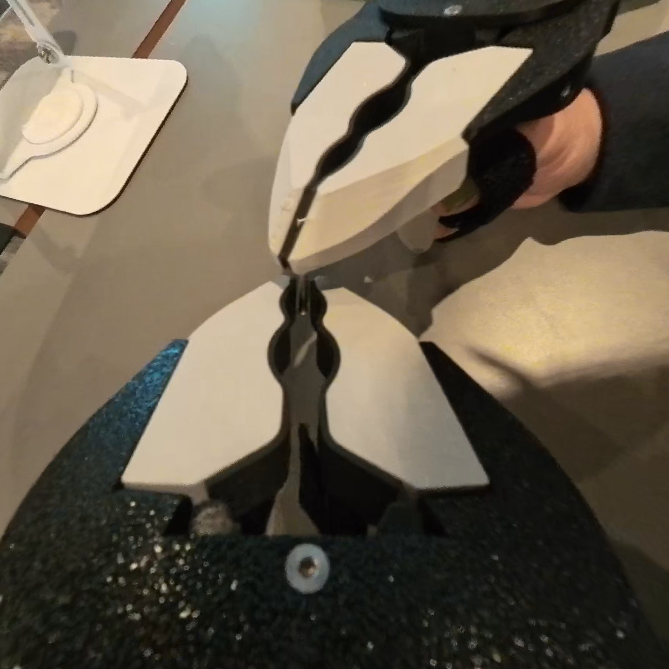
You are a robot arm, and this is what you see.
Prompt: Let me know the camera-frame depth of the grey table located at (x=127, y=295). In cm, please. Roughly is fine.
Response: 25 centimeters.

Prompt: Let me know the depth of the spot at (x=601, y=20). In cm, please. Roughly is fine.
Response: 11 centimeters.

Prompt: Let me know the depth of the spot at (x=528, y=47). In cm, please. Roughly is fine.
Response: 11 centimeters.

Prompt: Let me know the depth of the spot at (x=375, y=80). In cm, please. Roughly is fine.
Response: 12 centimeters.

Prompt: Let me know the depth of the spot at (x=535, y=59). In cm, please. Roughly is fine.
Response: 11 centimeters.

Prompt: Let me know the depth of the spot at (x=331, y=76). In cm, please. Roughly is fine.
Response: 13 centimeters.

